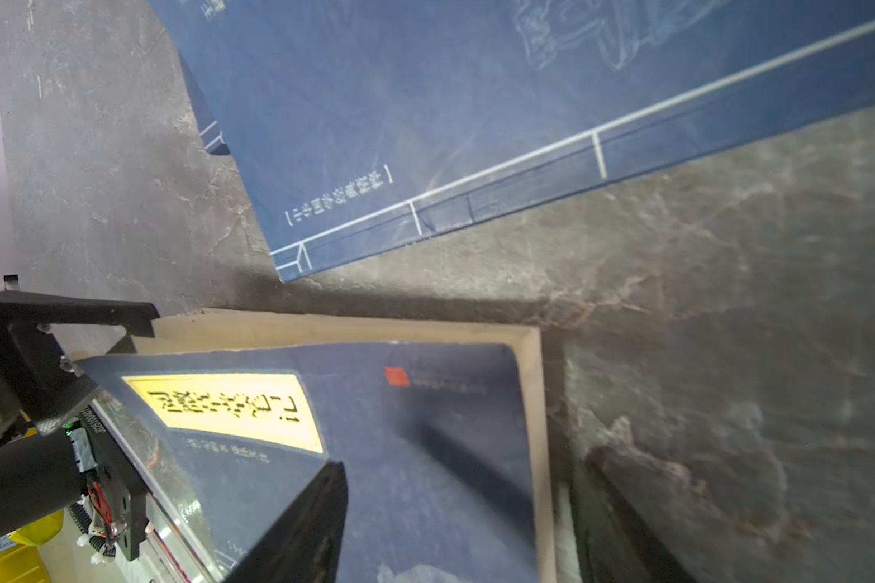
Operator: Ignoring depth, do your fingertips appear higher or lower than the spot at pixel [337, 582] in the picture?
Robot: higher
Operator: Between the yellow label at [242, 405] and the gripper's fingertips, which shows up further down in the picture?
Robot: the gripper's fingertips
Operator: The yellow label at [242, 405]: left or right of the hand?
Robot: left
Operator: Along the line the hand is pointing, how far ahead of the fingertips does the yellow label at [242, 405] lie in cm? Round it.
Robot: 4
